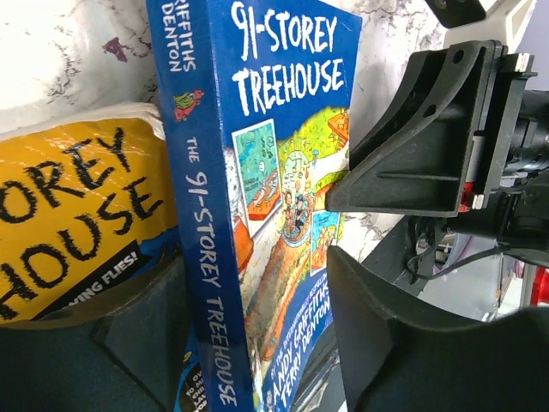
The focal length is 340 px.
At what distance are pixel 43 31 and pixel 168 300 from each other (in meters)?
0.102

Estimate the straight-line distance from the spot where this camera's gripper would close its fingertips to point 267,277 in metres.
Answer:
0.014

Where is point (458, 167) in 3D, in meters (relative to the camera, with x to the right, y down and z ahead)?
(0.107, -0.025, 0.197)

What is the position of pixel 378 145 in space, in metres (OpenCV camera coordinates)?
(0.069, -0.044, 0.227)

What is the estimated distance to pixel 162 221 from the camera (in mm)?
133

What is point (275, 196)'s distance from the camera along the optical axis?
14.1 cm

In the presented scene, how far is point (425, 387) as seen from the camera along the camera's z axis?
0.056 m

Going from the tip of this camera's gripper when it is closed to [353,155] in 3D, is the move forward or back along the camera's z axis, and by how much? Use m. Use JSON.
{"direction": "forward", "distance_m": 0.079}

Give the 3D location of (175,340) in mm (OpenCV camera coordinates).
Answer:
(-33, 43, 110)

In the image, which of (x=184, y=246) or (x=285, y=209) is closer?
(x=184, y=246)

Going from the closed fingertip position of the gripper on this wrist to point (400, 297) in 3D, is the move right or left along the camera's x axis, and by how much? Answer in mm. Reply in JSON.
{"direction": "right", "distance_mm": 39}

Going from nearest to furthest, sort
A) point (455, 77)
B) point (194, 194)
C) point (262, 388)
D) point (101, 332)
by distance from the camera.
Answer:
point (101, 332) → point (194, 194) → point (262, 388) → point (455, 77)

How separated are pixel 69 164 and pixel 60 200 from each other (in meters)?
0.012

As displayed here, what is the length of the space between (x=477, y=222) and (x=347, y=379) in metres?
0.358

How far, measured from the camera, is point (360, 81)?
0.257 m

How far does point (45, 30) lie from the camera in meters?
0.115

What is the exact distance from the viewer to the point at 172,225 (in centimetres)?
13.7

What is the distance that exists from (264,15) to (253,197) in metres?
0.064

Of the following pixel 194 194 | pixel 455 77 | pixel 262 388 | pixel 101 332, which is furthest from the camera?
pixel 455 77

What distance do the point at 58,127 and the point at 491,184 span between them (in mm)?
220

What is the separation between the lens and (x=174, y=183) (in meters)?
0.114

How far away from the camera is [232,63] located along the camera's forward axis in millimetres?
104

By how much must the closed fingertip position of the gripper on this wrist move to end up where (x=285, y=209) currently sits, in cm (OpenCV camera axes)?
(1.0, -1.9, 0.1)

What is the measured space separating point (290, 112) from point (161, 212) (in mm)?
67

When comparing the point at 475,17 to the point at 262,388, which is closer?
the point at 262,388

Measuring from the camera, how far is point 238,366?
0.423ft

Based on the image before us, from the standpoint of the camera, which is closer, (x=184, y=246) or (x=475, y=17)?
(x=184, y=246)
